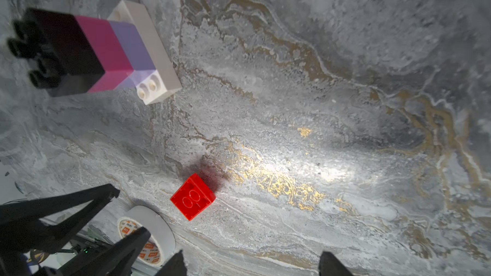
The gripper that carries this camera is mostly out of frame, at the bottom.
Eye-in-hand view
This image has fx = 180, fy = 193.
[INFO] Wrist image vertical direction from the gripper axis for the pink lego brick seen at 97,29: up
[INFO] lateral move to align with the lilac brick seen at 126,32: 9.3cm left
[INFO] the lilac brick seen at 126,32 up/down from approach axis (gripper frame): 10.5cm up
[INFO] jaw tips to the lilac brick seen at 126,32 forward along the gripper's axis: 9.1cm
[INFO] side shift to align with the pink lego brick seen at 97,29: 9.9cm left
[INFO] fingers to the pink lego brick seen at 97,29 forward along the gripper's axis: 7.1cm
